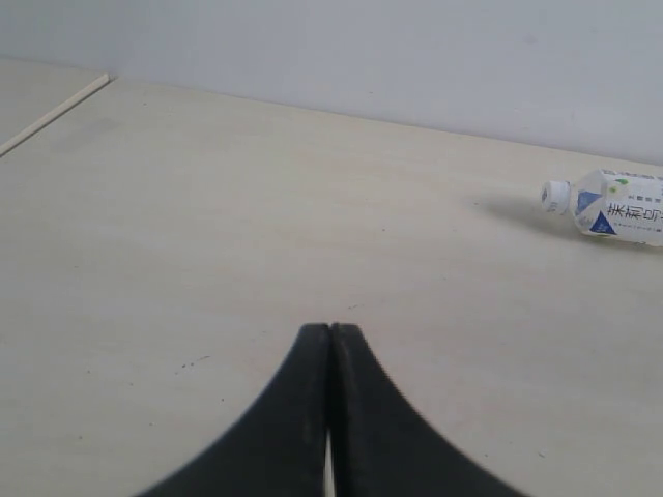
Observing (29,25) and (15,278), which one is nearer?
(15,278)

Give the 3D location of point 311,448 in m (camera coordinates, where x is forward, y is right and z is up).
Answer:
(0.069, -0.002, -0.030)

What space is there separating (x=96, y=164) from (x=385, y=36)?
35.6 cm

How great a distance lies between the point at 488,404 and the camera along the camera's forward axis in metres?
0.326

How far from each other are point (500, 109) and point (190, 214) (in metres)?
0.414

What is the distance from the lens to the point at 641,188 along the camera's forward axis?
458 millimetres

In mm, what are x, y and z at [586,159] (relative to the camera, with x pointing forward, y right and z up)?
(634, 317, 81)

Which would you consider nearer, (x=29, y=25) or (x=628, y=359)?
(x=628, y=359)

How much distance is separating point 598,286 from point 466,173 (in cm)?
19.3

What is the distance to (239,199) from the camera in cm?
48.6

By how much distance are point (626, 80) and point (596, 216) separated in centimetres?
24.1

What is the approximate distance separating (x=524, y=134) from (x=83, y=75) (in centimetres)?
58.2

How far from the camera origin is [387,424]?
0.251ft

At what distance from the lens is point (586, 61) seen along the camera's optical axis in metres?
0.599

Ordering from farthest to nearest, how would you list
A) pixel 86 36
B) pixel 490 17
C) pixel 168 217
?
pixel 86 36 > pixel 490 17 > pixel 168 217

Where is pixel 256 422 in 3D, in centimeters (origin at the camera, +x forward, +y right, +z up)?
(7.6, -1.1, -2.9)

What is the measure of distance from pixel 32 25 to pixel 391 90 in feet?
1.550

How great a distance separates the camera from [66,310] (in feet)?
1.161

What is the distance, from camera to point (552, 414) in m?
0.324

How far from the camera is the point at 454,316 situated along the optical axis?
0.385m

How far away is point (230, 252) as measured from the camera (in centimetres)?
42.1

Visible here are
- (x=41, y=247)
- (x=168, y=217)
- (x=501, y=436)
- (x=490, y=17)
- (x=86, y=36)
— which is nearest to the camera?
(x=501, y=436)

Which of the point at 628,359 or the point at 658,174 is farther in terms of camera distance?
the point at 658,174
